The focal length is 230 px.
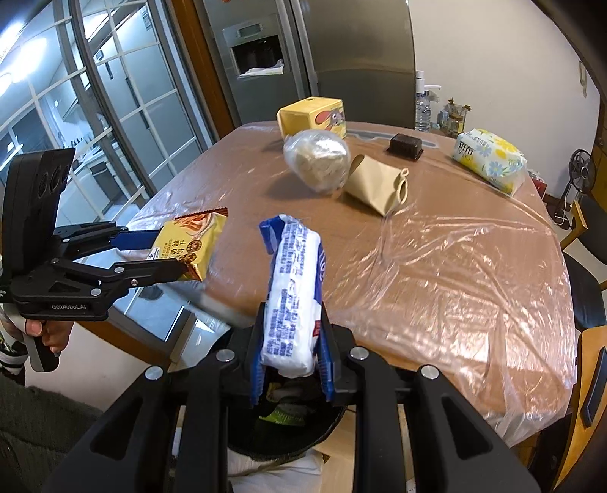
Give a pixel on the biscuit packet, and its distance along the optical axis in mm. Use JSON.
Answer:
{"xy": [190, 247], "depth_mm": 172}

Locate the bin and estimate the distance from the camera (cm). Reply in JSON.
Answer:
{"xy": [296, 425], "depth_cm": 37.5}

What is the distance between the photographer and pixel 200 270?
162 millimetres

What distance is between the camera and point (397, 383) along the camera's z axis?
6.4 cm

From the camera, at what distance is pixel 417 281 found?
0.618 feet

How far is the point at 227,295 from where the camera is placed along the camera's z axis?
220mm

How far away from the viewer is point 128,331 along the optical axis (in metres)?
0.77

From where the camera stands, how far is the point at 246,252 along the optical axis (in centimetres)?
25.1

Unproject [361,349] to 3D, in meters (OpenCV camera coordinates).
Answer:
(0.025, 0.034, 0.078)

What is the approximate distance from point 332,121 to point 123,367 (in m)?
1.16

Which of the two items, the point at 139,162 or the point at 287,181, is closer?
the point at 287,181

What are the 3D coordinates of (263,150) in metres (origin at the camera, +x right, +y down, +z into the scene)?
(-0.054, -0.199, 0.410)

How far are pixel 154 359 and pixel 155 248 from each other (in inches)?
41.58

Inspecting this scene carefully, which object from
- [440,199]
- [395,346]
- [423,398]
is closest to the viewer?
[423,398]

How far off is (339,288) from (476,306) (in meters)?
0.13

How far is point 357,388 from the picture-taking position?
0.06 metres

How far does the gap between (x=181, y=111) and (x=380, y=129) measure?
1.06 metres

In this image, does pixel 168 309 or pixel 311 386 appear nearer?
pixel 311 386

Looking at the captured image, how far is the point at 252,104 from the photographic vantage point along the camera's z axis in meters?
0.98
